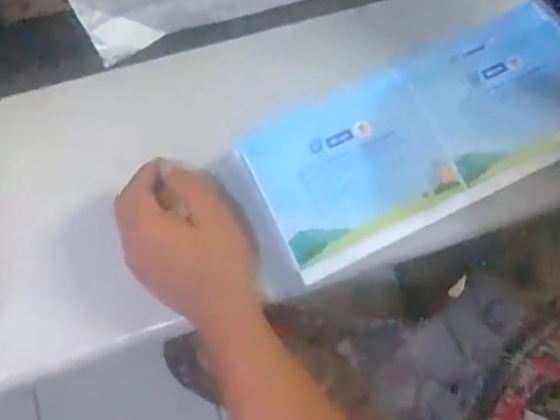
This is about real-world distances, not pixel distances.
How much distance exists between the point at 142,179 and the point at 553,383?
342 millimetres

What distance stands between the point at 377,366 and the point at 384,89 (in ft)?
0.84

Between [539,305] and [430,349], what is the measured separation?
0.11 m

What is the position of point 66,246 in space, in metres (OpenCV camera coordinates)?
(-0.166, 0.028, 0.474)

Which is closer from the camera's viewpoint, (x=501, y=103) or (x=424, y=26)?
(x=501, y=103)

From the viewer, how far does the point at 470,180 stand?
0.47 m

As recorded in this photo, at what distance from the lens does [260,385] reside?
43.1 centimetres

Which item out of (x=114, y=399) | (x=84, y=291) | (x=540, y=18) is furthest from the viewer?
(x=114, y=399)

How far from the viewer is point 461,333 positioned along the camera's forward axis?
1.792 feet

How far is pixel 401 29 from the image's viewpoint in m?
0.56

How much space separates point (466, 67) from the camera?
501 millimetres

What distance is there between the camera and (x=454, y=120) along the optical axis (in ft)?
1.59

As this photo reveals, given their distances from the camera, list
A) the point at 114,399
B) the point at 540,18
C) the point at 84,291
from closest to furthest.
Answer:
1. the point at 84,291
2. the point at 540,18
3. the point at 114,399

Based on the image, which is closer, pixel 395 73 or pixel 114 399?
pixel 395 73

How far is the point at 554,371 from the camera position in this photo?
0.45m

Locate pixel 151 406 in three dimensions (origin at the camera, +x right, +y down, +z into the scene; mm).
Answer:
(-237, 365, 1138)

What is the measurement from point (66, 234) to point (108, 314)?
0.233 ft

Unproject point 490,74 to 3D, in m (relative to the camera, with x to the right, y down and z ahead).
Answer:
(0.183, -0.118, 0.498)

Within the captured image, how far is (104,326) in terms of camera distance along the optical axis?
46.9cm

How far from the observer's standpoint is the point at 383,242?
1.532 ft

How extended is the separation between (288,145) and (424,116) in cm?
11.6

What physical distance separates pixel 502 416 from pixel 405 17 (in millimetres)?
362
